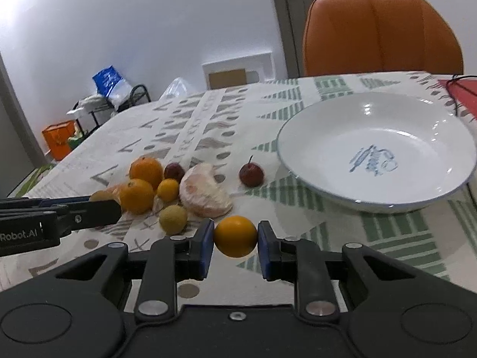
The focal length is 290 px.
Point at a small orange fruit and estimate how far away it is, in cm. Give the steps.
Position in the image: (236, 236)
Endpoints: (235, 215), (235, 257)
Size in pixels = 257 - 215 = 42 px
True size ≈ 2.0 cm
Distance from the camera = focal length × true size / size in pixels = 290 × 2.0 / 42 = 13.8 cm
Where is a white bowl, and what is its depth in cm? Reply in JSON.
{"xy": [377, 150], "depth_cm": 28.6}
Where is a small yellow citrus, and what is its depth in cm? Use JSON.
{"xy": [167, 190], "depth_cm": 29.3}
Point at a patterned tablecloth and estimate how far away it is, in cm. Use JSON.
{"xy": [306, 211], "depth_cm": 24.2}
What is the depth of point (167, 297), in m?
0.060
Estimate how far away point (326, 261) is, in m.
0.085
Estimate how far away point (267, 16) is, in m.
1.551
